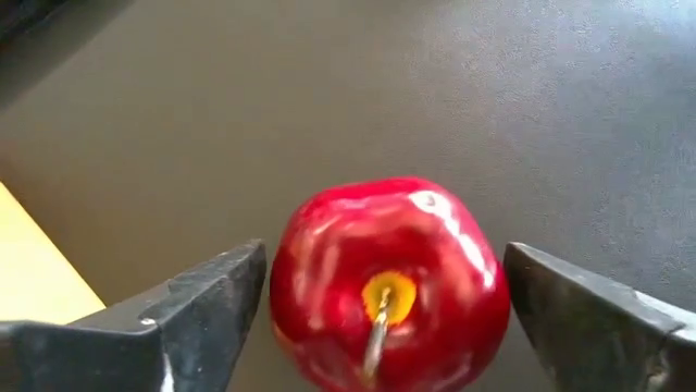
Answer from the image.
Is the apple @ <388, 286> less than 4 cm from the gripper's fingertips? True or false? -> True
